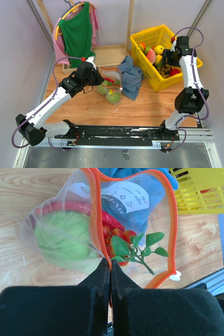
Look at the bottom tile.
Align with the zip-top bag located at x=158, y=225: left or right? right
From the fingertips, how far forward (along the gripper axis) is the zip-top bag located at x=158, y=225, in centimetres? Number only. 27.6
